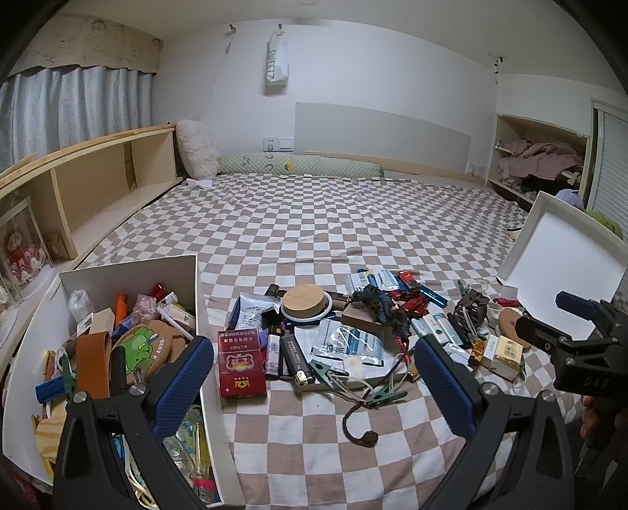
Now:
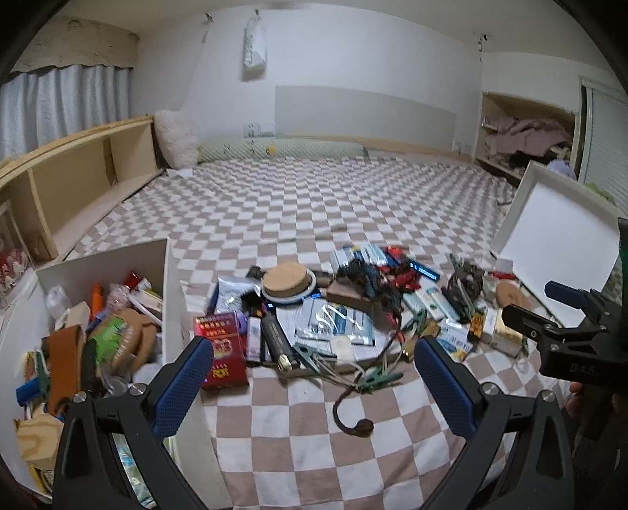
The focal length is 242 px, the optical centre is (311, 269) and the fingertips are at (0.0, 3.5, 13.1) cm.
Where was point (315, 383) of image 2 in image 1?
[327, 397]
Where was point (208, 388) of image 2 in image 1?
[228, 397]
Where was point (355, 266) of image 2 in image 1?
[369, 293]
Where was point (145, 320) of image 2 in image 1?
[174, 332]
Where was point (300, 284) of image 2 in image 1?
[318, 306]
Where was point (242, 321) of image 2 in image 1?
[262, 338]
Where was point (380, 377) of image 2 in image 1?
[386, 395]
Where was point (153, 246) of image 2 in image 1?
[181, 262]
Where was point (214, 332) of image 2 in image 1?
[237, 347]
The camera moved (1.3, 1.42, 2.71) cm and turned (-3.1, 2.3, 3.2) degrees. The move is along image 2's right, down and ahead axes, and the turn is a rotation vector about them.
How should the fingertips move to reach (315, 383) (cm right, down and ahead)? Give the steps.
In image 1: (327, 397)
Lens distortion: too large to triangulate
Depth ≈ 25.1 cm
Right of the camera ≈ 0.4 cm
Down from the camera ≈ 12.9 cm
From the fingertips = (right, down, depth) - fingertips = (0.4, 12.9, 25.1) - (0.0, 3.5, 13.1) = (0.4, 9.4, 12.0) cm
If I closed now, would that point be between the fingertips? no
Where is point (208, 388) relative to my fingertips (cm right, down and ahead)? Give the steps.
In image 1: (228, 397)
Lens distortion: too large to triangulate
Depth ≈ 22.3 cm
Right of the camera ≈ -11.3 cm
Down from the camera ≈ 13.0 cm
From the fingertips = (right, down, depth) - fingertips = (-11.3, 13.0, 22.3) - (0.0, 3.5, 13.1) = (-11.3, 9.5, 9.2) cm
If I closed now, would that point be between the fingertips? no
